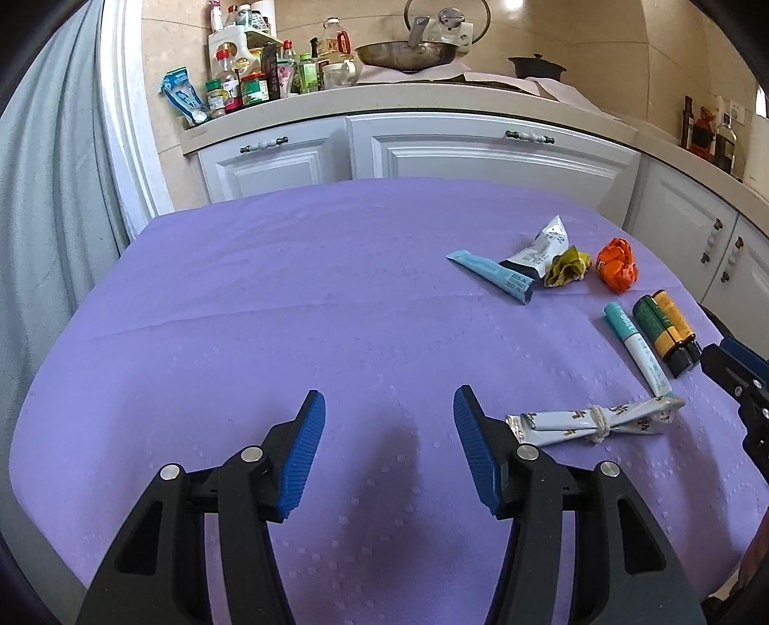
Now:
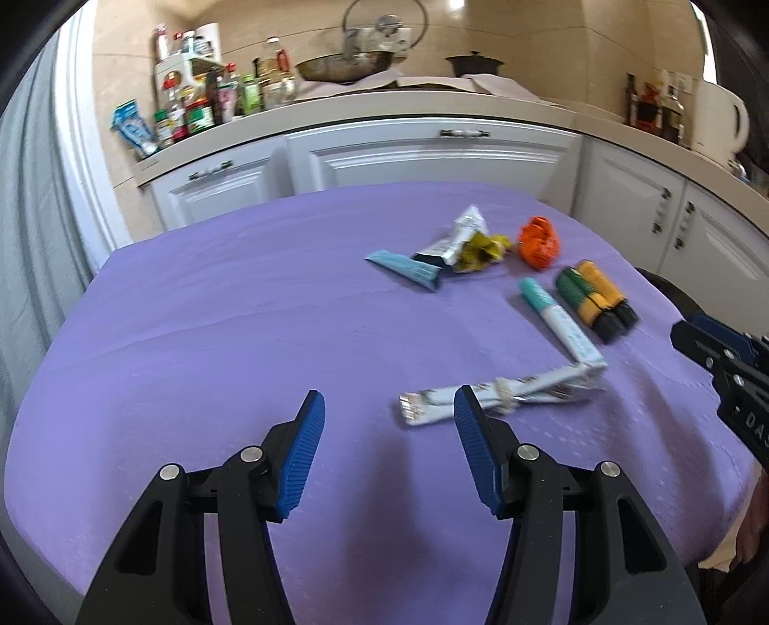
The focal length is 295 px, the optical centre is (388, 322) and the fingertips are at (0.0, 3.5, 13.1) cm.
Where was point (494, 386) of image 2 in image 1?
[591, 414]
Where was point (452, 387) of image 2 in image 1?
[553, 413]
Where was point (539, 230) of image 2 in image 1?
[620, 252]
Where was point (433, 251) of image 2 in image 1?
[523, 260]
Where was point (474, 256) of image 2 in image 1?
[560, 271]
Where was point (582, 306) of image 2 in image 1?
[659, 337]
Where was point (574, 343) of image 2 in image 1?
[653, 374]
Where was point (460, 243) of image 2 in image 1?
[550, 256]
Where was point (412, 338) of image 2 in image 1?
[507, 353]
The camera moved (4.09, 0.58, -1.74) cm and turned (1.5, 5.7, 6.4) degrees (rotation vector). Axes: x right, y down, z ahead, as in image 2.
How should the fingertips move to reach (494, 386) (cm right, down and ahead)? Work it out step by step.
Same point in image 1: (591, 414)
Lens distortion: too large to triangulate
Estimated depth ≈ 14.5 cm
Right of the camera ≈ 5.5 cm
Down from the camera ≈ 3.3 cm
From the fingertips = (right, down, depth) - fingertips = (5.5, 3.3, 14.5) - (0.0, 3.5, 13.1) = (5.5, -0.2, 1.4) cm
Between the fingers? no
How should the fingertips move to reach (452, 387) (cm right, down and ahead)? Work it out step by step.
Same point in image 1: (553, 413)
Lens distortion: too large to triangulate
Estimated depth ≈ 14.9 cm
Right of the camera = (x - centre x) * depth / focal length = (452 - 388) * 14.9 / 295 = 3.2 cm
Down from the camera = (y - centre y) * depth / focal length = (387 - 322) * 14.9 / 295 = 3.3 cm
From the fingertips = (right, down, depth) - fingertips = (3.2, 3.3, 14.9) - (0.0, 3.5, 13.1) = (3.2, -0.2, 1.8) cm
Between the fingers? no
